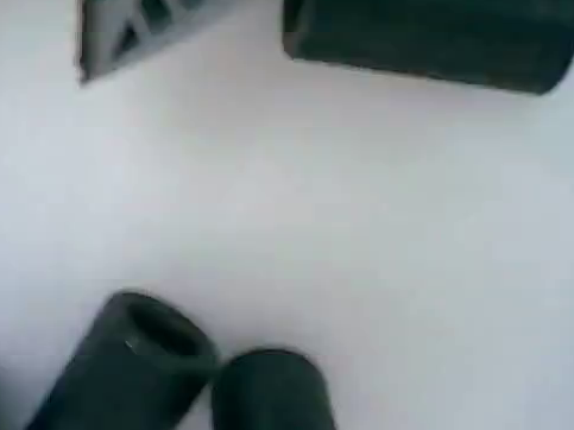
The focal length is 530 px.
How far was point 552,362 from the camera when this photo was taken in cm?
12.4

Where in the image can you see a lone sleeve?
[434,14]

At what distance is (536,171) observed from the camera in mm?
117

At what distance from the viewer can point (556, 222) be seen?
0.119m

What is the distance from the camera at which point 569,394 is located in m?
0.126

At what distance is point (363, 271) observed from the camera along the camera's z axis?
11.5 cm

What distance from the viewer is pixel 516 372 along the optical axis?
123 mm
